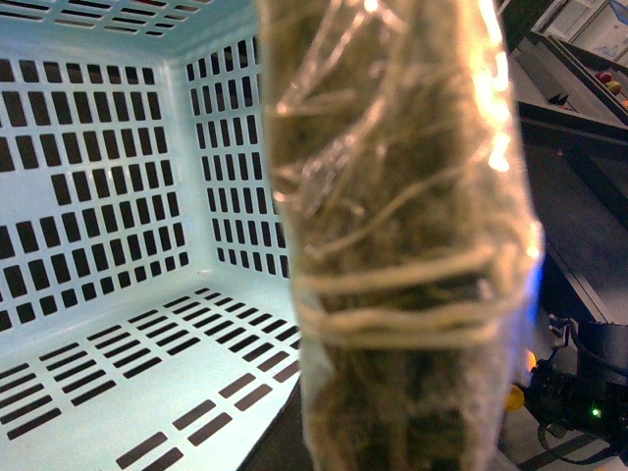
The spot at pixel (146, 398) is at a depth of 9.6 inches.
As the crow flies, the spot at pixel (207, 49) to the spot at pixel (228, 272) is 7.0 inches.
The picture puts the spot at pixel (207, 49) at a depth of 11.2 inches.
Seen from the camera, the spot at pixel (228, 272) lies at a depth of 13.6 inches.
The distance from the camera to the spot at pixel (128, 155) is 11.8 inches.
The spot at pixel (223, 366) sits 9.5 inches from the camera.
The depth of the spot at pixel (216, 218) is 13.3 inches.
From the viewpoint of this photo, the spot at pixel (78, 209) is 11.2 inches away.
